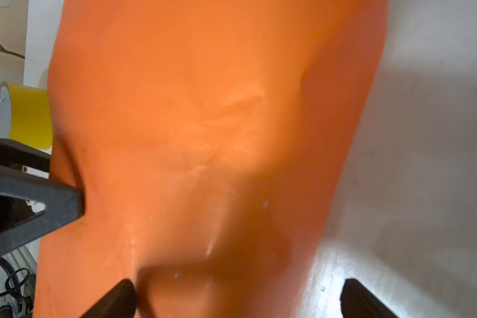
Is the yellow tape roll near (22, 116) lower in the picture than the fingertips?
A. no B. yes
A.

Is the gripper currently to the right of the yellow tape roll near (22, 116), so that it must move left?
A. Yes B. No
A.

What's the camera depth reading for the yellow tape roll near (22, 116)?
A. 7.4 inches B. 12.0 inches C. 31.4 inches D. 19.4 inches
B.

